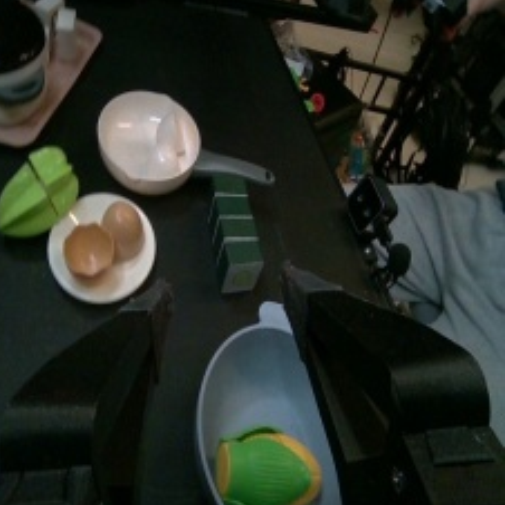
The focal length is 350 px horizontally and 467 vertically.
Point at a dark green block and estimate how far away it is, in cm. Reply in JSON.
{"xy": [231, 235], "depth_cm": 33.7}
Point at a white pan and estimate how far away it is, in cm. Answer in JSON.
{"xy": [153, 141], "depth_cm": 41.3}
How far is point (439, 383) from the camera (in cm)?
7.2
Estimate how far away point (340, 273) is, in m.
0.394
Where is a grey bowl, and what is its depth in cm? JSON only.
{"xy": [235, 396], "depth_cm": 28.2}
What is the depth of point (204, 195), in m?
0.404
